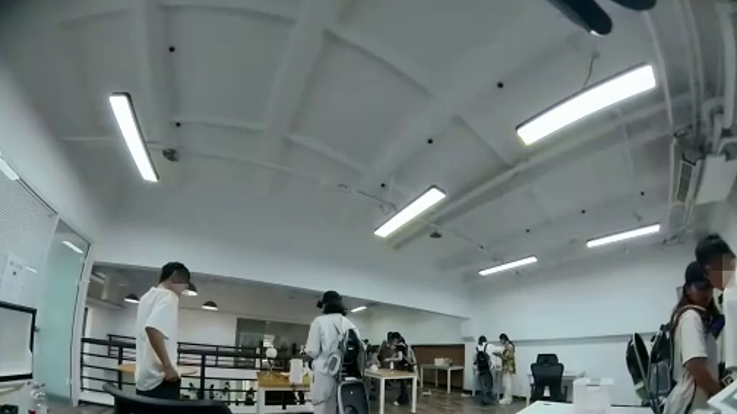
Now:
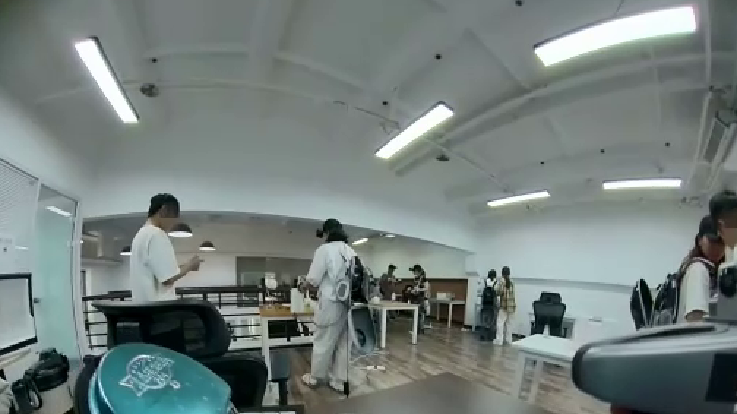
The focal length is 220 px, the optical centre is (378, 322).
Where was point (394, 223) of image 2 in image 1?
[391, 292]
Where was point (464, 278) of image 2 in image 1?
[460, 343]
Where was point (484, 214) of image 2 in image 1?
[477, 281]
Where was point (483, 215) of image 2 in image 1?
[476, 283]
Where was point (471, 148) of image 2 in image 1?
[462, 223]
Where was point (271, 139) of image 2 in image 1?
[279, 213]
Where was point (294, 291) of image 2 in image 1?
[293, 361]
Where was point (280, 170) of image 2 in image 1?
[285, 242]
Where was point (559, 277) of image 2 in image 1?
[554, 335]
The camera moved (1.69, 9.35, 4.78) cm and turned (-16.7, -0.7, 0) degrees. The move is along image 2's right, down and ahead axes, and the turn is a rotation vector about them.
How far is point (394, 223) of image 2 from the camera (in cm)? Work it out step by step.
Same point in image 1: (391, 292)
Lens distortion: small
Corrected for the turn = (391, 292) rotated by (16.7, 0.7, 0) degrees = (395, 222)
Shift in x = 395 - 394 = 1 px, too small to triangulate
Depth ≈ 412.3 cm
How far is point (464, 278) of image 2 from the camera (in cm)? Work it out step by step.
Same point in image 1: (460, 343)
Lens distortion: small
Corrected for the turn = (460, 343) rotated by (16.7, 0.7, 0) degrees = (464, 278)
Shift in x = 464 - 464 = 0 px, too small to triangulate
Depth ≈ 596.6 cm
